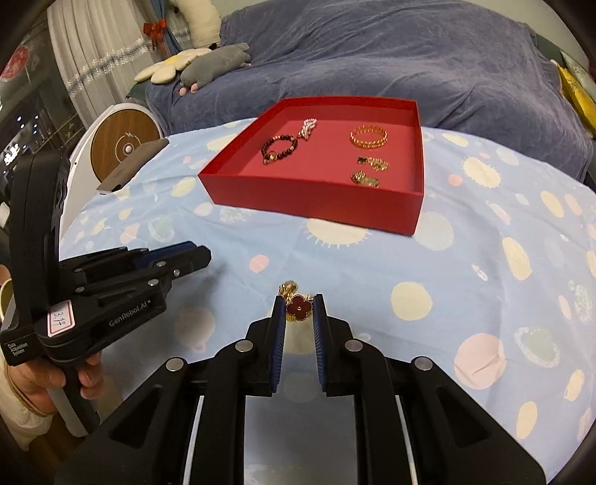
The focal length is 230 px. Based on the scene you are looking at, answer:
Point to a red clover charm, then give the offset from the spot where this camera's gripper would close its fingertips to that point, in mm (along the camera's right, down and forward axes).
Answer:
(299,308), offset (0, 1, -2)

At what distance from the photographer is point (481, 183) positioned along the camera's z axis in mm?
218

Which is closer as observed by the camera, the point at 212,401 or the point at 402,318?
the point at 212,401

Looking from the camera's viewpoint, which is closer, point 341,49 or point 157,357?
point 157,357

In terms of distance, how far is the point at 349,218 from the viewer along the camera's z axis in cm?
20.9

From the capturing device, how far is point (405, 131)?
0.30m

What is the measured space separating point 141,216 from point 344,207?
314 millimetres

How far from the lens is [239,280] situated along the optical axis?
0.666ft

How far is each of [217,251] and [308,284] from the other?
10.6 cm

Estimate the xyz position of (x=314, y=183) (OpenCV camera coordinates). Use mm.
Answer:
(14, -50, 191)

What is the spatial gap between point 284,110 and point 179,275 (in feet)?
1.17

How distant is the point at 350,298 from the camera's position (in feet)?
0.57

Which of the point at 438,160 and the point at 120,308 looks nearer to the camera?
the point at 120,308

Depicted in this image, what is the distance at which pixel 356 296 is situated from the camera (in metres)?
0.17

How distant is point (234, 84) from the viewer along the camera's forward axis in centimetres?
81.3

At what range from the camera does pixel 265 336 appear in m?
0.08

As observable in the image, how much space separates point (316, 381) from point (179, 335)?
0.415 feet

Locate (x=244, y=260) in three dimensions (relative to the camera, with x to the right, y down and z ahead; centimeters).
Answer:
(-5.1, 1.8, 21.6)
